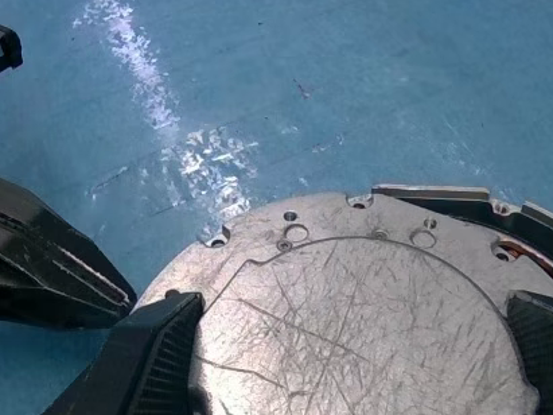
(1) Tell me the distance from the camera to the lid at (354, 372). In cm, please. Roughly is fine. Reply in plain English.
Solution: Close to 8 cm.
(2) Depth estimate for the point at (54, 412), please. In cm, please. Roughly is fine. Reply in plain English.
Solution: It's about 7 cm away.
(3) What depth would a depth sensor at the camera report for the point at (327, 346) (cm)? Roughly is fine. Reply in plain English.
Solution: Roughly 9 cm from the viewpoint.
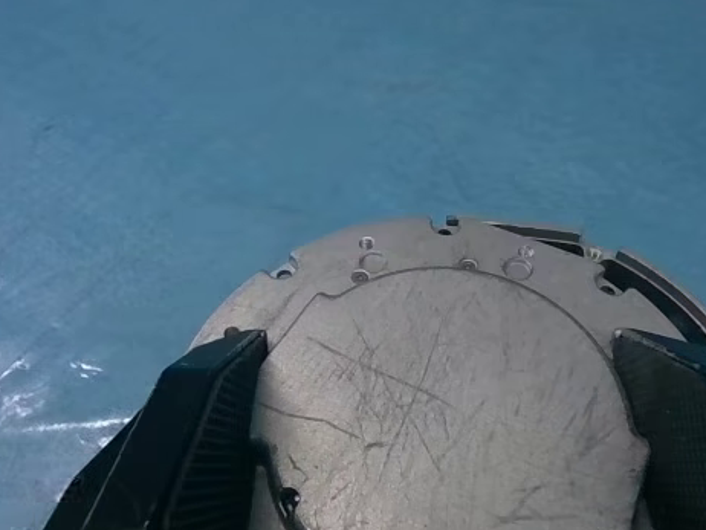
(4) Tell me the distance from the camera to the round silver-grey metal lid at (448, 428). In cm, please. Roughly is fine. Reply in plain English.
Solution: Close to 9 cm.
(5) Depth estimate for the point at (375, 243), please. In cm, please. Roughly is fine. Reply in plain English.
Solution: It's about 12 cm away.
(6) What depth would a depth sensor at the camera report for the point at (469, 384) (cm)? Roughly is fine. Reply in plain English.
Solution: Roughly 9 cm from the viewpoint.
